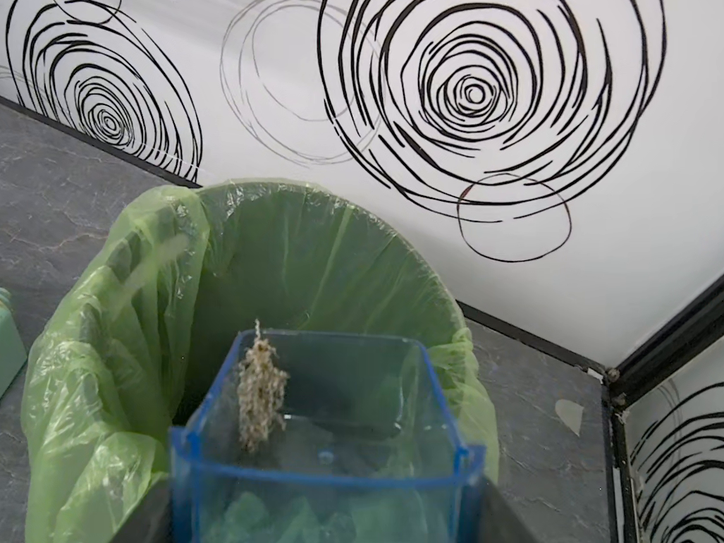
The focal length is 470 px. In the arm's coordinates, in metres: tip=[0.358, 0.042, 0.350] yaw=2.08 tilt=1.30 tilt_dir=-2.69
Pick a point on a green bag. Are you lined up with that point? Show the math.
Green bag: pixel (214, 259)
Where the gripper would land, going straight down: below the picture
Offset right in the picture ~ -0.048 m
Offset up in the picture ~ 0.176 m
Picture right, in the arm's axes = (cos(yaw), sin(yaw)) = (cos(2.08), sin(2.08)) = (-0.487, 0.873)
Picture up, in the arm's axes = (-sin(yaw), cos(yaw)) = (-0.873, -0.487)
Move = offset right * picture right + offset up * picture up = -0.048 * (-0.487, 0.873) + 0.176 * (-0.873, -0.487) = (-0.130, -0.128) m
Target = tip + move = (0.358, 0.042) + (-0.130, -0.128) = (0.228, -0.086) m
Length of the move = sqrt((-0.130)**2 + (-0.128)**2) = 0.182 m
Lined up (within 0.02 m)? 0.182 >= 0.02, so no
